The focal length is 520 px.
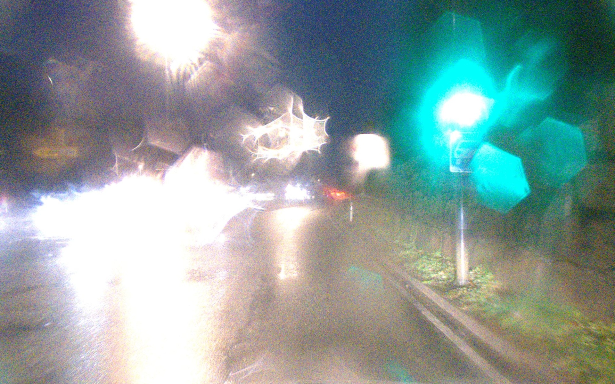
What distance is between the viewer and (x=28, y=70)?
1645cm

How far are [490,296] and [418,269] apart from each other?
2.89m

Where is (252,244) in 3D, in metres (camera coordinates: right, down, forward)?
(-1.81, 1.62, 15.72)

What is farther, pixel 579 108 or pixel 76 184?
pixel 76 184

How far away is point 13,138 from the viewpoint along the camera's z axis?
54.0ft

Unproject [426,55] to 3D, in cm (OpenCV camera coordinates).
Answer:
(175, -196, 797)

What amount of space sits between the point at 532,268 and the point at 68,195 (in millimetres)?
15065

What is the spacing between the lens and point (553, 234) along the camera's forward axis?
6.39 m

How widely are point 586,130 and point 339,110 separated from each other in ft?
56.3

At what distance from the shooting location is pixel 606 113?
5441mm

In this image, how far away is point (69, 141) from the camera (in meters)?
17.0

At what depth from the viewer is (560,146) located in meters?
6.49

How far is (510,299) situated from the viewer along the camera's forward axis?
666 centimetres

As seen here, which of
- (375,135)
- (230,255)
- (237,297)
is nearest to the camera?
(237,297)

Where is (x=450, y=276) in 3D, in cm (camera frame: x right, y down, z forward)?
(234, 142, 874)

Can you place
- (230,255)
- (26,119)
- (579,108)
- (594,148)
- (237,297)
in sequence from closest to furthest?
(594,148) < (579,108) < (237,297) < (230,255) < (26,119)

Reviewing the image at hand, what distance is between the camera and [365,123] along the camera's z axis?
22.7 meters

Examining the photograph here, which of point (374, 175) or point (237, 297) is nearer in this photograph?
point (237, 297)

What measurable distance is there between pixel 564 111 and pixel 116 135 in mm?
14909

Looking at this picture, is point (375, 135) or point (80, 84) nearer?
point (80, 84)

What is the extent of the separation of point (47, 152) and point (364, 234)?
36.5ft

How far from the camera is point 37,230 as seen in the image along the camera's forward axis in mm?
16677

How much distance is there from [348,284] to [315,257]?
13.0ft
